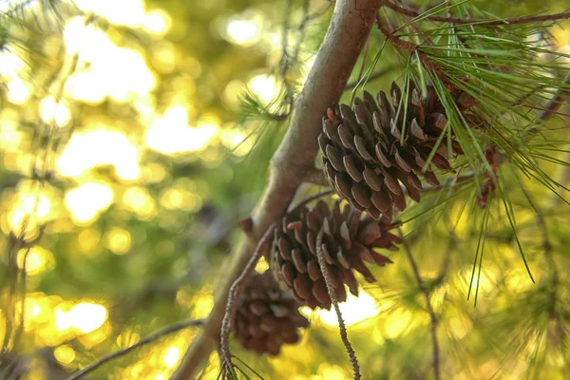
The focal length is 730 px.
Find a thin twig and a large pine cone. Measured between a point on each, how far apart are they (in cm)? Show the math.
Thin twig: at (235, 295), depth ≈ 40.2 cm
Large pine cone: at (383, 150), depth ≈ 37.1 cm
Offset across the image ≈ 11.1 cm
Depth offset = 40.2 - 37.1 = 3.1 cm
Distance = √(offset across the image² + depth offset²) = √(11.1² + 3.1²) = 11.5 cm
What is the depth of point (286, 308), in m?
0.46
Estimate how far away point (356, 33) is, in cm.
37.4
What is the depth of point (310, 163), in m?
0.41
